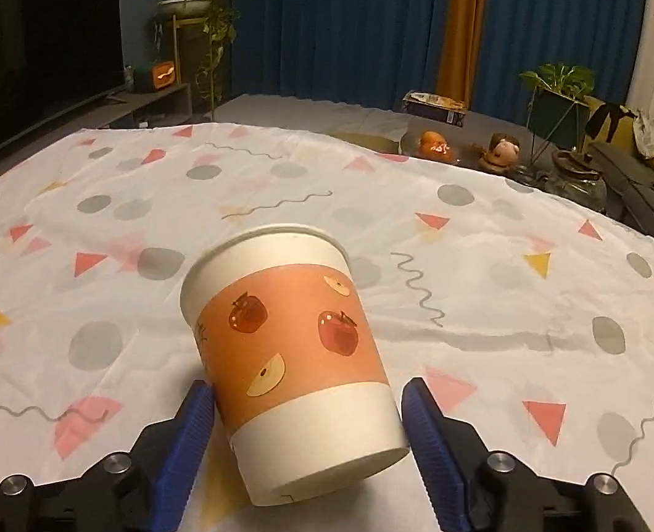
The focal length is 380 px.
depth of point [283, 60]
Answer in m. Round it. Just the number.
2.79

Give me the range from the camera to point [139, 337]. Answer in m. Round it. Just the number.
0.17

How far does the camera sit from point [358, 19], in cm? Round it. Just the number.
248

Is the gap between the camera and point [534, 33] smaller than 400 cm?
Yep

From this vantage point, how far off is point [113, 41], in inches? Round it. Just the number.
54

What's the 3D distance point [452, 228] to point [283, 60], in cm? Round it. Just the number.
304

